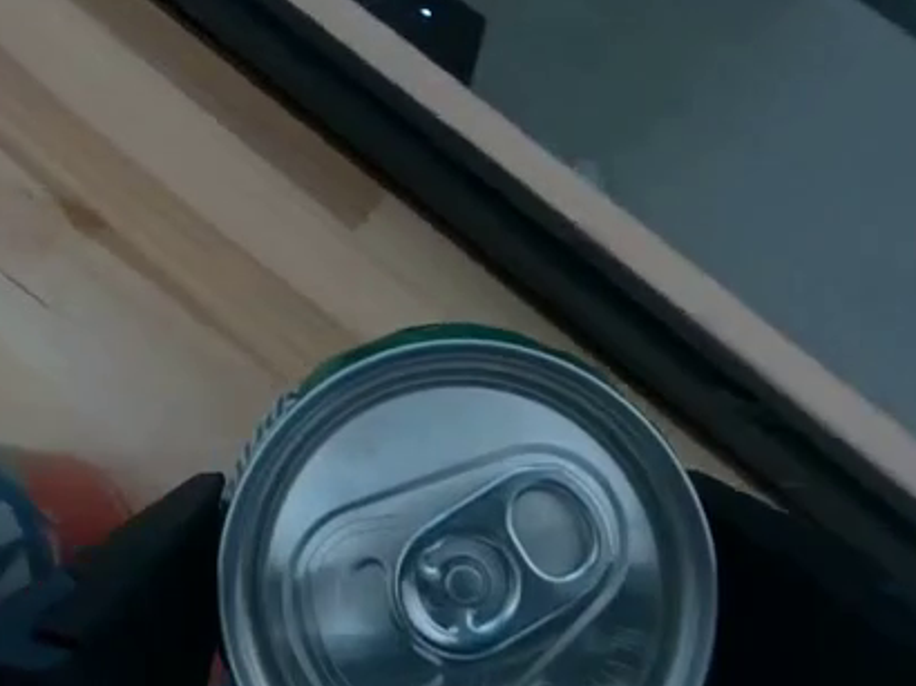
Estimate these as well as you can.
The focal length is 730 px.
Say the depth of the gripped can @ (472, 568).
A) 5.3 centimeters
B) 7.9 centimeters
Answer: B
